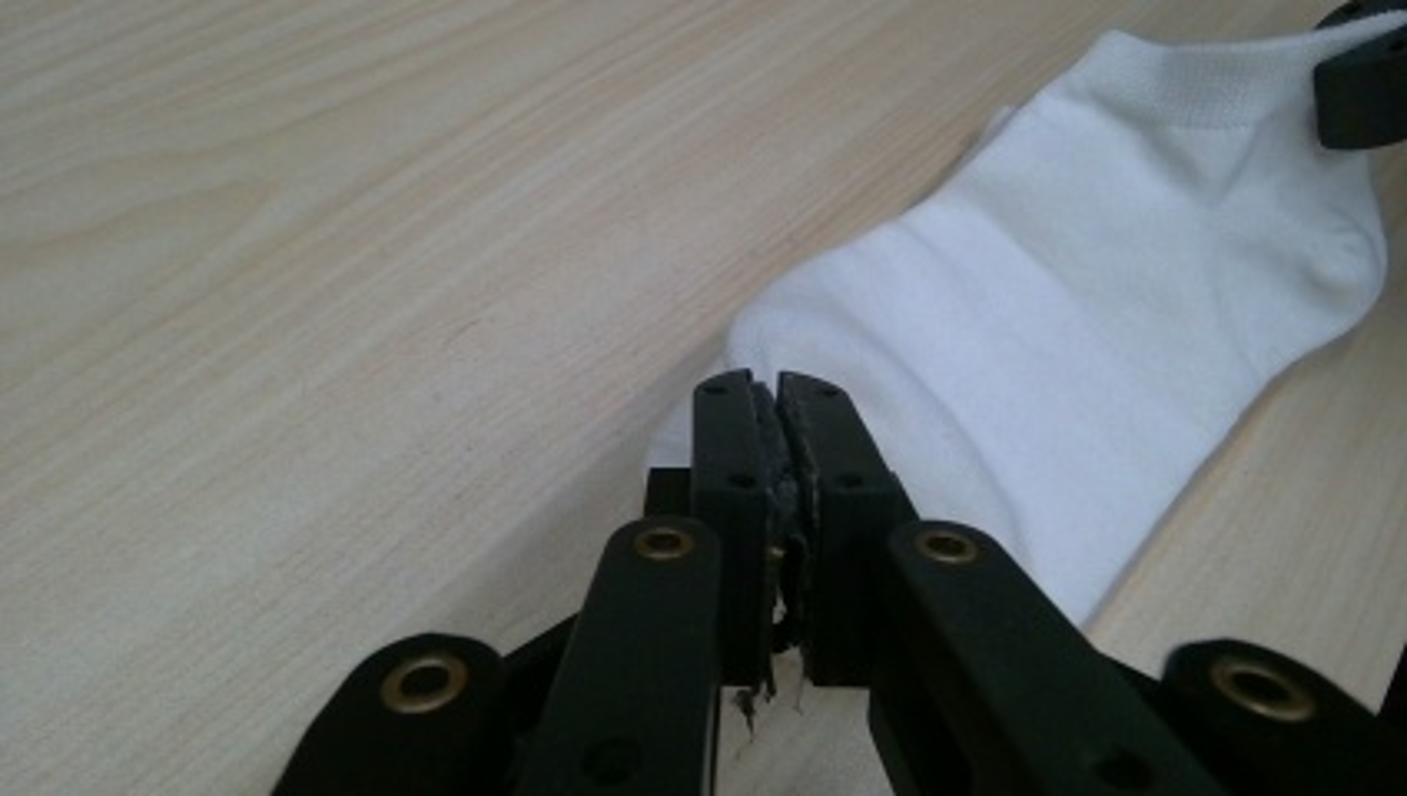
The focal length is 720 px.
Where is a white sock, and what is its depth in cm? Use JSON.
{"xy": [1053, 326], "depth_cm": 15.9}
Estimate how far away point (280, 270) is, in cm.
15.1
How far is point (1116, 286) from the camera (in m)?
0.162
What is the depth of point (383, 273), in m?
0.154
